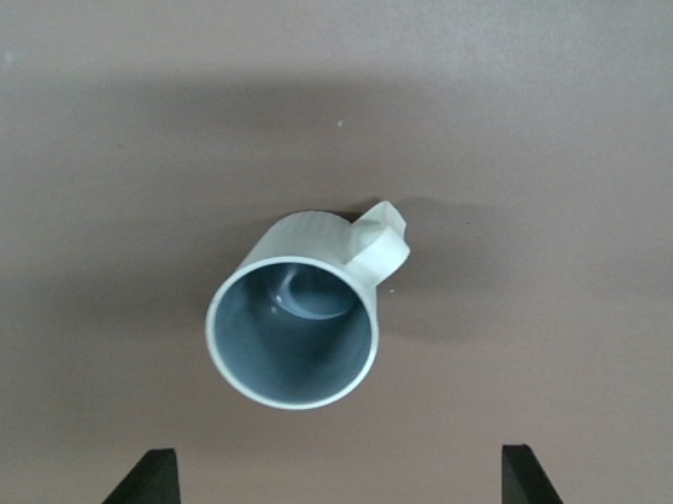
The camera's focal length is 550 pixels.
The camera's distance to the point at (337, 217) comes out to 34.4 cm.
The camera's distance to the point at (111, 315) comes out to 38.7 cm.
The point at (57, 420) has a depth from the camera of 42.0 cm.
